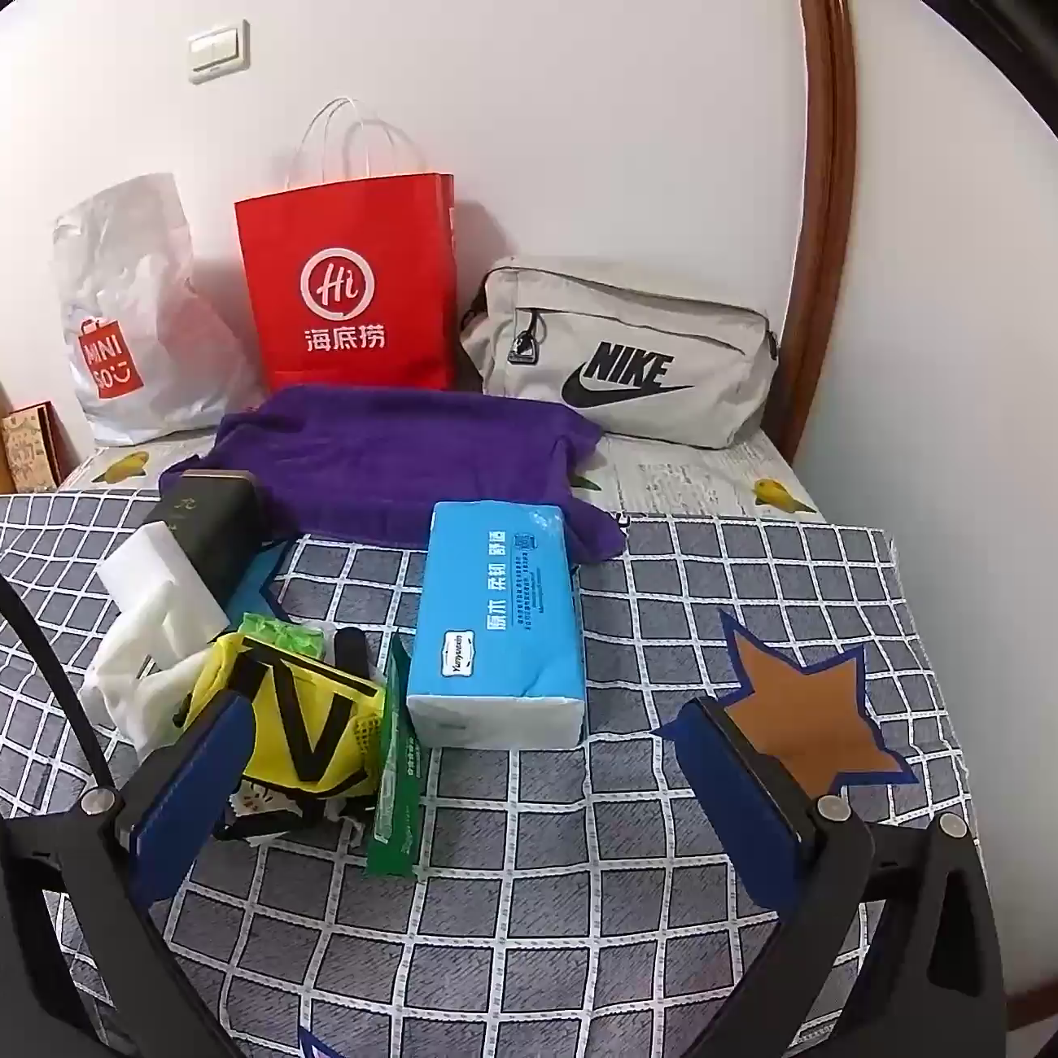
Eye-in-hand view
**To keep the red bag @ column 347, row 262 in the shot while discarding one half, left or right, which half goes?**
Right.

**Does the part of the purple towel @ column 361, row 465 fall inside the right half of the frame?**
No.

